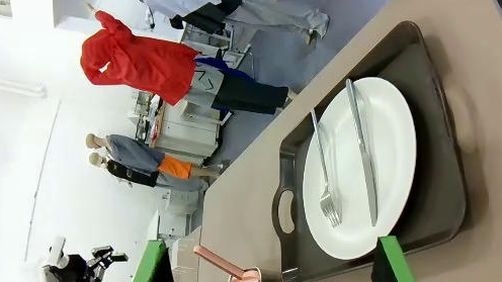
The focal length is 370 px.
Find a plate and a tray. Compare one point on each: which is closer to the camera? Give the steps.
Plate: pixel (387, 119), depth ≈ 46.5 cm
Tray: pixel (432, 217), depth ≈ 37.8 cm
Comparison: 37.8 < 46.5
Closer: tray
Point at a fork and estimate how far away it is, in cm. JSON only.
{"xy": [326, 202], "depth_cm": 54.4}
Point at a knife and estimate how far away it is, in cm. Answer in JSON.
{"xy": [369, 175], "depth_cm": 47.5}
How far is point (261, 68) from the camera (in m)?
3.875
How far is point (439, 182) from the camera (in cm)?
38.1
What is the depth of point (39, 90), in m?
4.631
